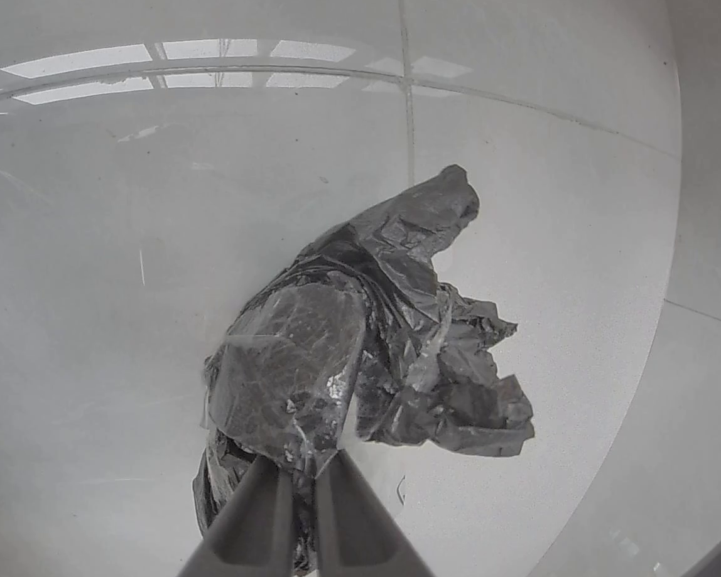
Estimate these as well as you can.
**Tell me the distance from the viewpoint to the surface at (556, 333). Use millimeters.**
279 mm

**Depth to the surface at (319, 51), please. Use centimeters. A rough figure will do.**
13 cm

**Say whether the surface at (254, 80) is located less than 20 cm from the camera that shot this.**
Yes

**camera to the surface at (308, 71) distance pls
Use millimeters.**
135 mm

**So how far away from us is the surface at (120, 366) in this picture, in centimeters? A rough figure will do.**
13 cm

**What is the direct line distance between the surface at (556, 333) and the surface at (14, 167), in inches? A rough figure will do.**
15 in

